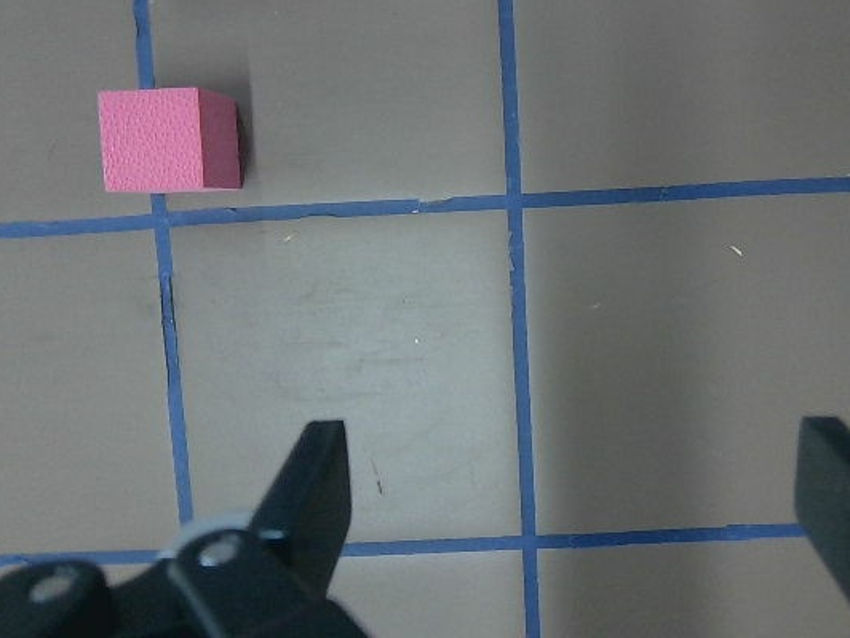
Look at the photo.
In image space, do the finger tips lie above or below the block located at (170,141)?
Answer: In the image, the finger tips are below the block located at (170,141).
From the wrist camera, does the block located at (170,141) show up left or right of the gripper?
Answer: Left, I think.
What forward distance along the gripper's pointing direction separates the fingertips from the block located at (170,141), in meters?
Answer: Around 0.288 meters to go.
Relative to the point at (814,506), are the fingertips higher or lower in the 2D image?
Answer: In the 2D image, the fingertips appear higher than the point at (814,506).
